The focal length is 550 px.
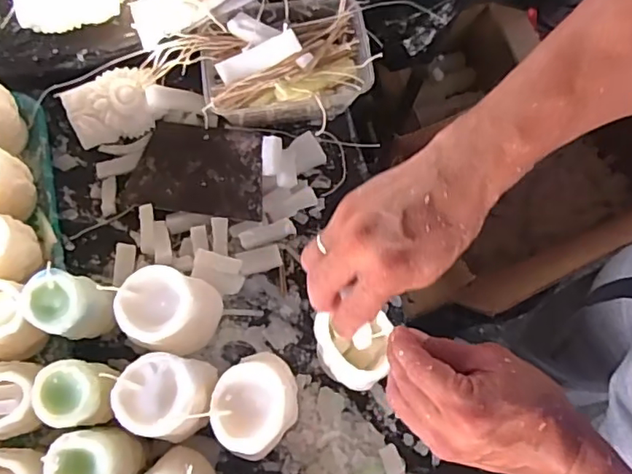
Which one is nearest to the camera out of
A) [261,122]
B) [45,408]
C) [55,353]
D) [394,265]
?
[394,265]

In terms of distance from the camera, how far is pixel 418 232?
348 mm

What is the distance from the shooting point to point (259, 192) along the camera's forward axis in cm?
55.4

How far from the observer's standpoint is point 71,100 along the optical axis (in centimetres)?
54.6

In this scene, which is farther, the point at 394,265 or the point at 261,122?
the point at 261,122

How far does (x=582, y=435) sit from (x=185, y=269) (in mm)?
368

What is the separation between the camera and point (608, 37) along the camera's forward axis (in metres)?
0.350

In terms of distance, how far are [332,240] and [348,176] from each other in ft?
0.755

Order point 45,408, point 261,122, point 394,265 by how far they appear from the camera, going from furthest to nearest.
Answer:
point 261,122, point 45,408, point 394,265

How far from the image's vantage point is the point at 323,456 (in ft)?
1.635

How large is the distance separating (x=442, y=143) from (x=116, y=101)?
34.0cm

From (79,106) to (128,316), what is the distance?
242mm

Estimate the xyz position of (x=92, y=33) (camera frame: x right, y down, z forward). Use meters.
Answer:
(-0.233, -0.213, 0.561)

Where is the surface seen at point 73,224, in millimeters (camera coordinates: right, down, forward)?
(-251, -12, 555)

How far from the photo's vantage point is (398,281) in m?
0.349

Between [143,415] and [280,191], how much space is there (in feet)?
0.838

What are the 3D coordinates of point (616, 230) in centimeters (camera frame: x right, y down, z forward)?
(36.1, -0.8, 68.3)

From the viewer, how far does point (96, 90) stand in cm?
54.6

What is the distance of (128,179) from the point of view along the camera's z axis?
0.569 metres

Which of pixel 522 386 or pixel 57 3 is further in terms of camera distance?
pixel 57 3

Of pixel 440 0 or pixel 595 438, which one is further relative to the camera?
pixel 440 0

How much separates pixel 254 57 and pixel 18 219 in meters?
0.280

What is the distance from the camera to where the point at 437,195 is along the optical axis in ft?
1.165
